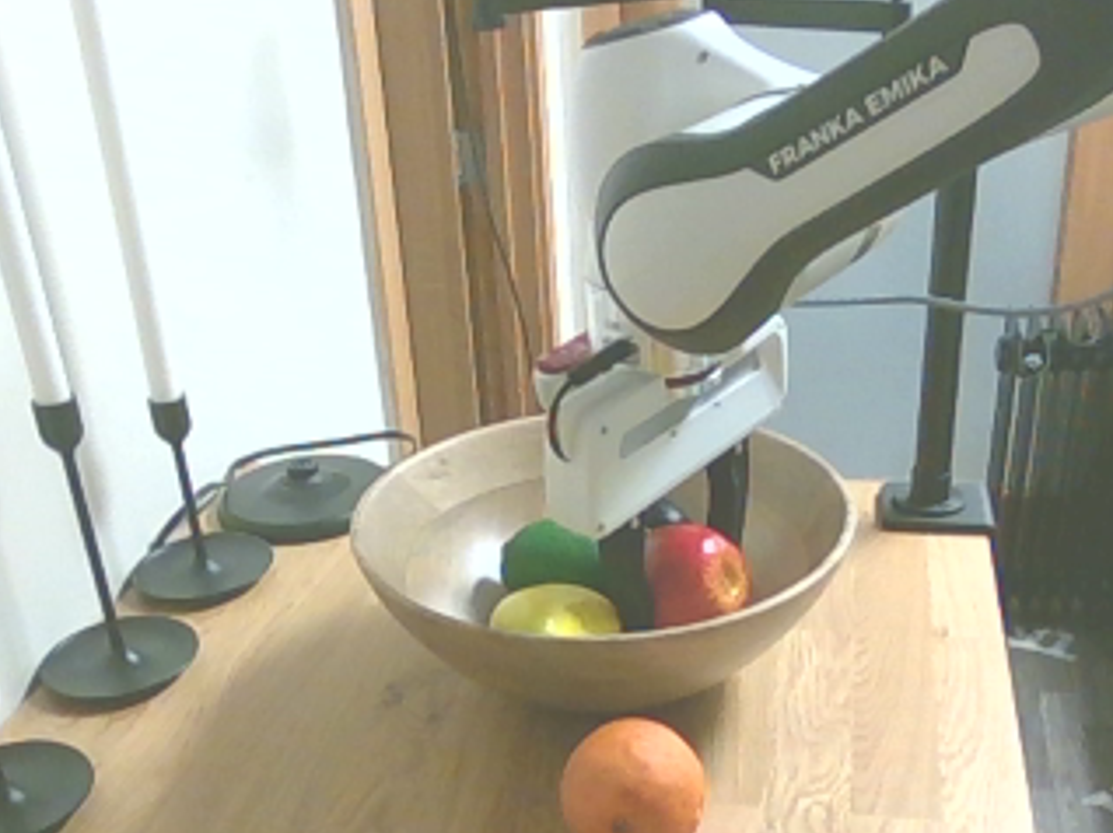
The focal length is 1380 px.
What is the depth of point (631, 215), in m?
0.611
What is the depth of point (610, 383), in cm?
75.3
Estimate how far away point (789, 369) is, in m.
0.859
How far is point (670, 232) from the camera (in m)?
0.600
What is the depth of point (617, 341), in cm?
75.8
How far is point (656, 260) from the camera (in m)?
0.609
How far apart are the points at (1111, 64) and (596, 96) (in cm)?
27.6
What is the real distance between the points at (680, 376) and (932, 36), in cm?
27.8
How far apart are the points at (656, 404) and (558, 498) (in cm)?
7.6
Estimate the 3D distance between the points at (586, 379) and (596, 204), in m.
0.092
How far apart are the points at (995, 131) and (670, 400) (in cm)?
28.7
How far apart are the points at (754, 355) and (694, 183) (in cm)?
25.5
